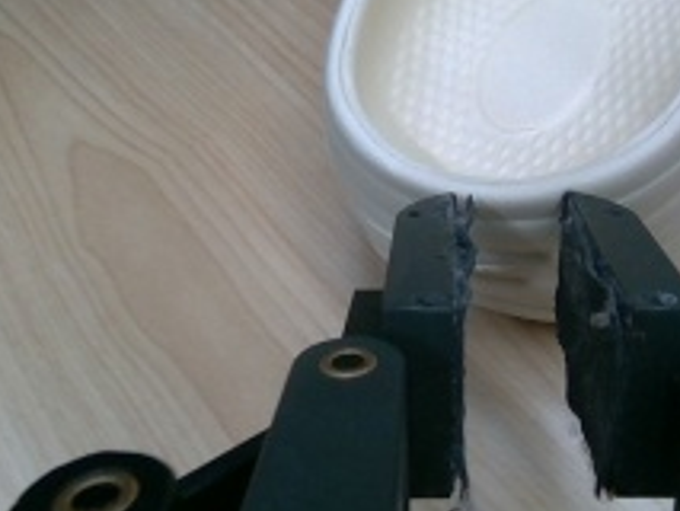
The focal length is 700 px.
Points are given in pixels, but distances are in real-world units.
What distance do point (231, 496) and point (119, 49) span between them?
0.176 meters

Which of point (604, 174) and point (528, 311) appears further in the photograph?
point (528, 311)

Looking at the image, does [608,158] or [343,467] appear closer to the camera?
[343,467]

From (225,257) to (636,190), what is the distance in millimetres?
102

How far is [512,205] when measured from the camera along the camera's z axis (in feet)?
0.349

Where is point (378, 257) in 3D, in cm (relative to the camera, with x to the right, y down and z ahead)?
(0.9, 0.0, 16.5)

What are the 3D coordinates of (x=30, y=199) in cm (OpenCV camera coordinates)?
(-7.9, -1.5, 19.6)

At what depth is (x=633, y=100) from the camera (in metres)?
0.144

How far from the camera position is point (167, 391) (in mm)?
162

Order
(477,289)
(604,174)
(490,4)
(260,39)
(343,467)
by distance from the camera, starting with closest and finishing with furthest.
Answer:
(343,467) → (604,174) → (477,289) → (490,4) → (260,39)

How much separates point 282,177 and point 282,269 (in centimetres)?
2.6

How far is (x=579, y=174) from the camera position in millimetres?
103

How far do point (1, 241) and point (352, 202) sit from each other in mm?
98

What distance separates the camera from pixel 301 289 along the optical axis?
6.52 inches

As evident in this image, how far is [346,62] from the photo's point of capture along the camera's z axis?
146 millimetres

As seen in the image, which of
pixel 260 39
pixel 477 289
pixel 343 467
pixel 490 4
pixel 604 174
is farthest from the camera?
pixel 260 39

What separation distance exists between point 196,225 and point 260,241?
0.059 ft

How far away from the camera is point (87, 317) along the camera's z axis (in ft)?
0.576

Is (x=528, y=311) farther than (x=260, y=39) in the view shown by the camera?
No

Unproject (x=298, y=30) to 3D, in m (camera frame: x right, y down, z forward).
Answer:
(-0.012, -0.066, 0.203)

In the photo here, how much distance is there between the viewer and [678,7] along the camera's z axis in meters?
0.153

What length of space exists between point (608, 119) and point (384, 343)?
9.7 cm

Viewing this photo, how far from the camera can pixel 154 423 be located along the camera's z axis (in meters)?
0.159
